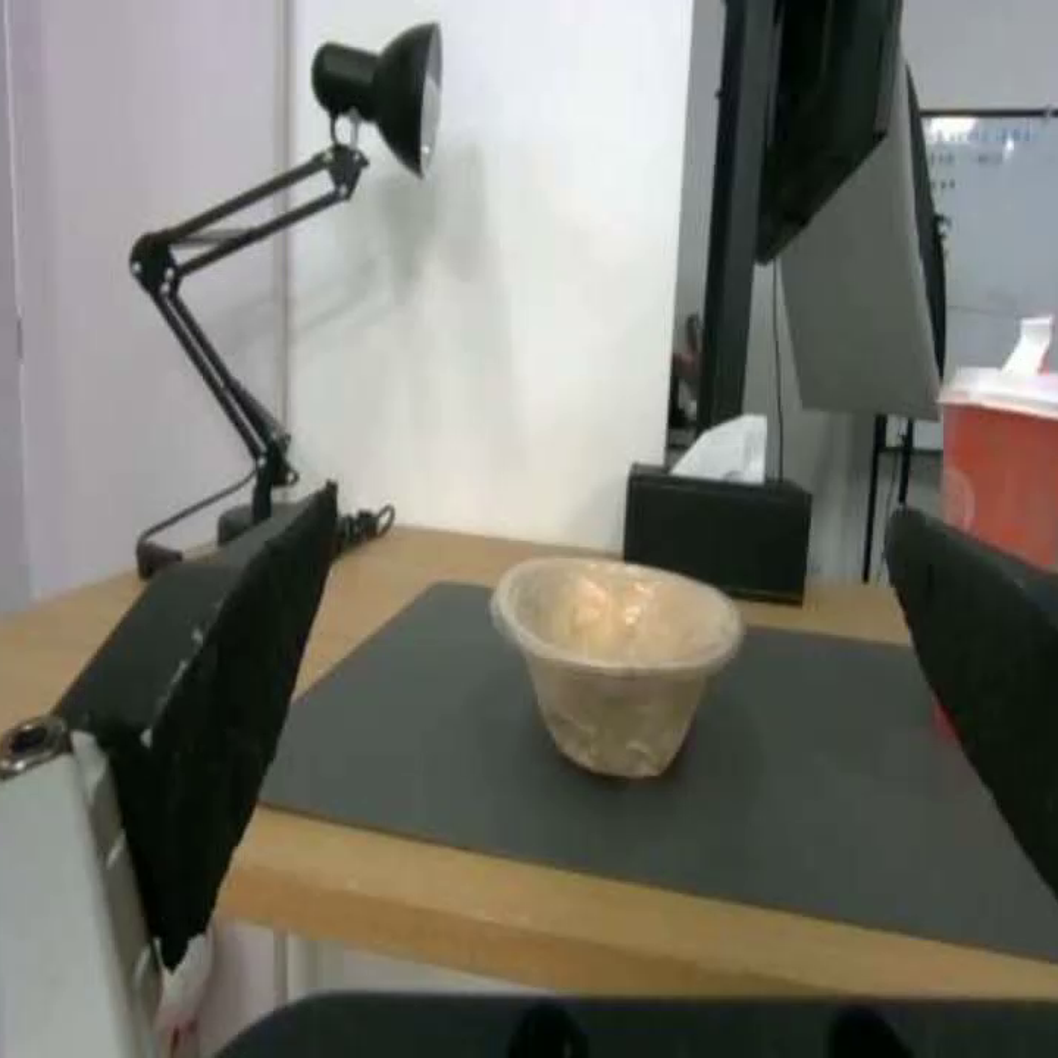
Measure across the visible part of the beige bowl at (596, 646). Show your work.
True size: about 13.1 cm
Opposite edges: (497, 589), (696, 705)
Apparent size = sqrt((696 - 497)^2 + (705 - 589)^2) = 230 px
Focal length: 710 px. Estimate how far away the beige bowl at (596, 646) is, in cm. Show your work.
Depth = focal length * true size / apparent size = 710 * 13.1 / 230 = 40.4 cm
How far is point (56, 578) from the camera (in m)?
1.045
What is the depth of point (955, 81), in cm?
254.0
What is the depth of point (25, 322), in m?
1.007
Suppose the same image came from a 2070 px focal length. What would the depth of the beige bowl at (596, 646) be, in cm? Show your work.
Depth = focal length * true size / apparent size = 2070 * 13.1 / 230 = 117.9 cm
